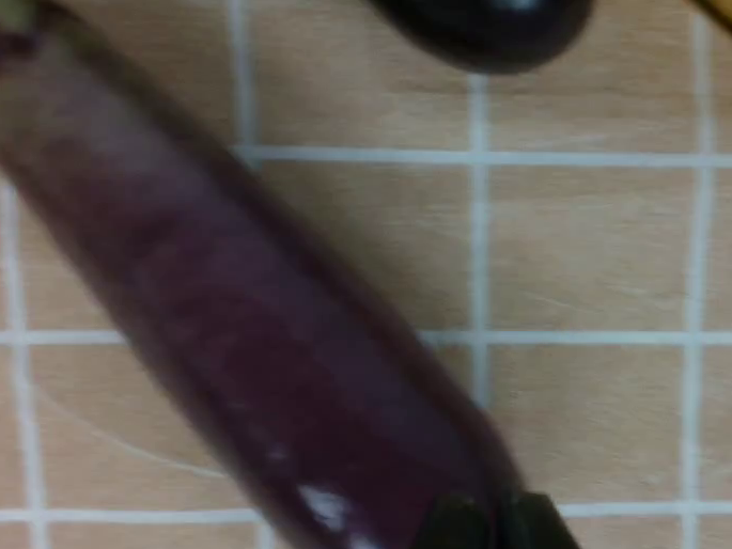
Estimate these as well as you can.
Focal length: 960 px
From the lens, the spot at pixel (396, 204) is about twenty-one centimetres away.
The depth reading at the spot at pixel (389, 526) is seventeen centimetres.
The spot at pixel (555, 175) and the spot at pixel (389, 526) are eight centimetres apart.
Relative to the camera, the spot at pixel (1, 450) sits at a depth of twenty-two centimetres.
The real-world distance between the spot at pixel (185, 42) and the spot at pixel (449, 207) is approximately six centimetres.
